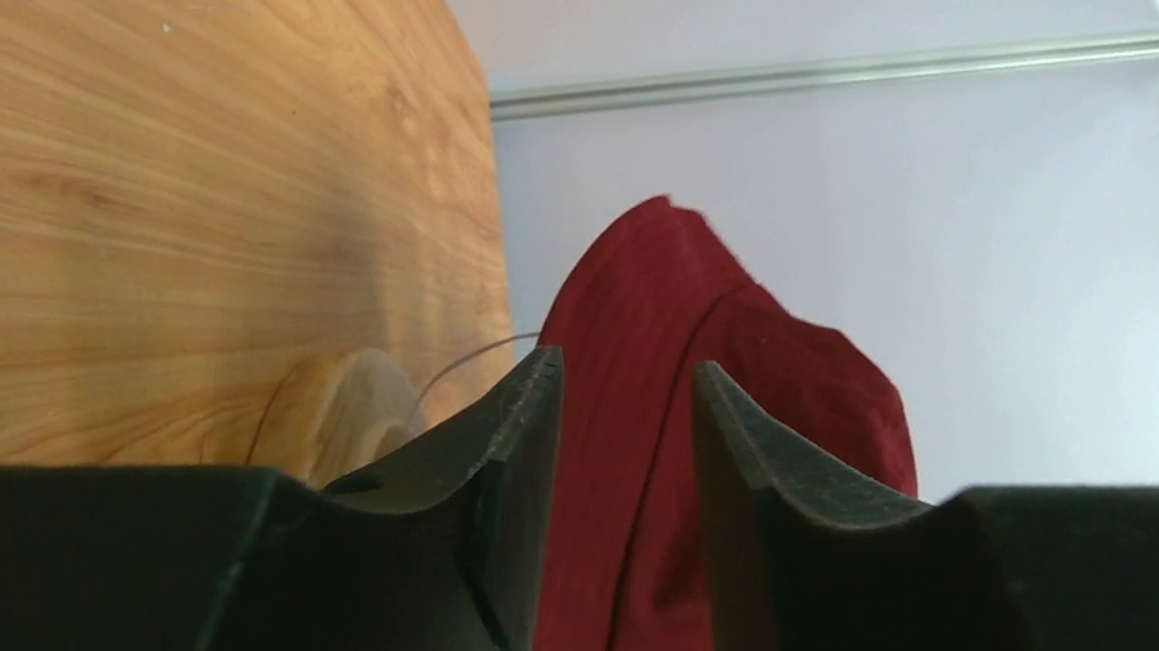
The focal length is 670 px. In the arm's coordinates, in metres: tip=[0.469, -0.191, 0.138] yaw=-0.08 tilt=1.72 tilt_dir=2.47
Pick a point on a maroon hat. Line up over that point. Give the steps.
Maroon hat: pixel (659, 308)
Where the gripper would land: (71, 461)
Error right in the image ≈ -0.018 m, after correcting for the viewing angle (in raw pixels, the point is right of the landing spot)
Error up in the image ≈ 0.072 m
Image right, in the arm's axes = (cos(yaw), sin(yaw)) = (cos(-0.08), sin(-0.08)) = (0.997, -0.080)
Image up, in the arm's axes = (-sin(yaw), cos(yaw)) = (0.080, 0.997)
Move = error right × image right + error up × image up = -0.018 × (0.997, -0.080) + 0.072 × (0.080, 0.997) = (-0.012, 0.073) m
Goal = tip + move = (0.469, -0.191) + (-0.012, 0.073) = (0.457, -0.118) m
Distance to move = √((-0.012)² + 0.073²) = 0.074 m
Lined up before moving (within 0.02 m)? 0.074 ≥ 0.02, so no
